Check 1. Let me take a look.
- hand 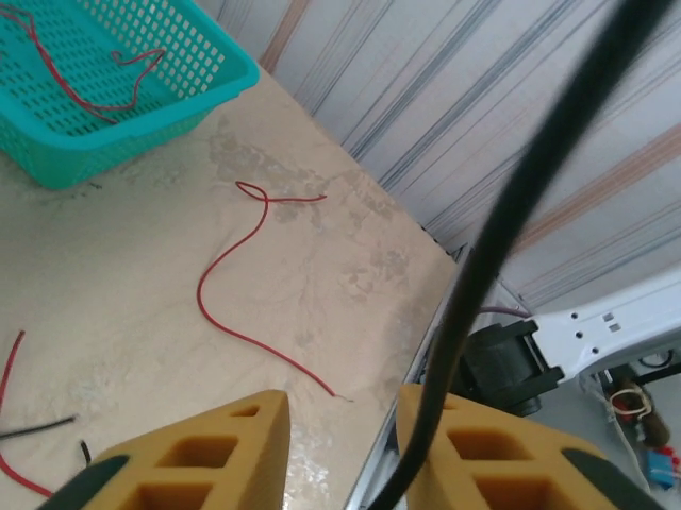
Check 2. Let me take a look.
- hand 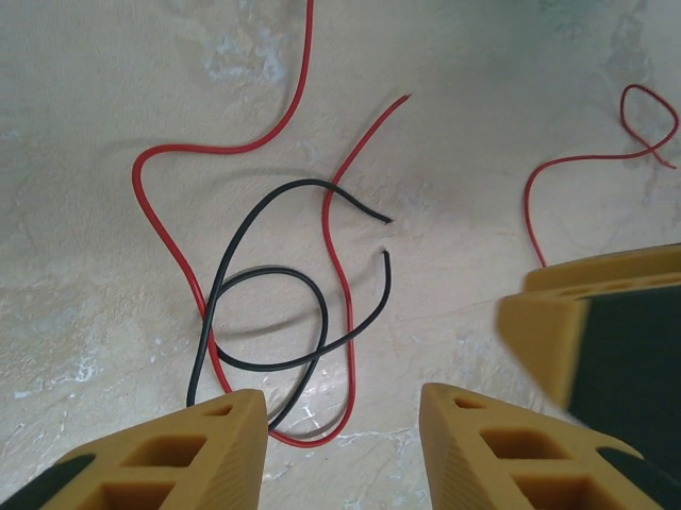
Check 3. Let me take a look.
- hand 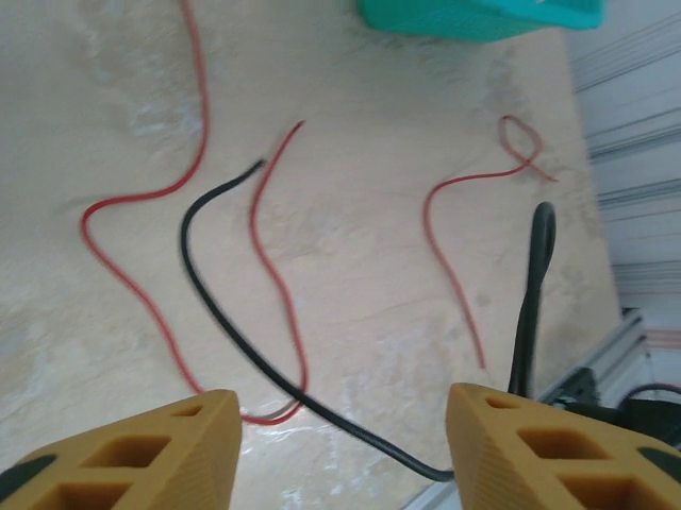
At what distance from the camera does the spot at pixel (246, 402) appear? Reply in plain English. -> The distance between the camera and the spot at pixel (246, 402) comes out to 0.253 m.
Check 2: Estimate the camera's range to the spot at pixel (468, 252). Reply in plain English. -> The distance between the camera and the spot at pixel (468, 252) comes out to 0.283 m.
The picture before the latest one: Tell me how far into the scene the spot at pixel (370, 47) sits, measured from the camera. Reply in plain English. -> The distance between the camera and the spot at pixel (370, 47) comes out to 0.238 m.
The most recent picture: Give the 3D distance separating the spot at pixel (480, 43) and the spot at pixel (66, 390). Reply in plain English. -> The distance from the spot at pixel (480, 43) to the spot at pixel (66, 390) is 0.489 m.
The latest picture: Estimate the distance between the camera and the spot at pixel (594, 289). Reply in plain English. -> The distance between the camera and the spot at pixel (594, 289) comes out to 0.559 m.
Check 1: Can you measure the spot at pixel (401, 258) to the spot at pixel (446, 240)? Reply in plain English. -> The 3D distance between the spot at pixel (401, 258) and the spot at pixel (446, 240) comes to 0.180 m.
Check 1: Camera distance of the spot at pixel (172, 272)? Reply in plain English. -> The z-distance from the camera to the spot at pixel (172, 272) is 0.393 m.
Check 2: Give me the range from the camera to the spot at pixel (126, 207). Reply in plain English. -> The distance between the lens and the spot at pixel (126, 207) is 0.175 m.
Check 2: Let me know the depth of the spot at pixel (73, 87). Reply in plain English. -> The camera is separated from the spot at pixel (73, 87) by 0.164 m.
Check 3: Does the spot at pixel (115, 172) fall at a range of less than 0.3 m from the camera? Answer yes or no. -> Yes.
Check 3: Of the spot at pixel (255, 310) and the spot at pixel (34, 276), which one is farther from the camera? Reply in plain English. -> Between the spot at pixel (34, 276) and the spot at pixel (255, 310), the greater distance from the camera belongs to the spot at pixel (255, 310).
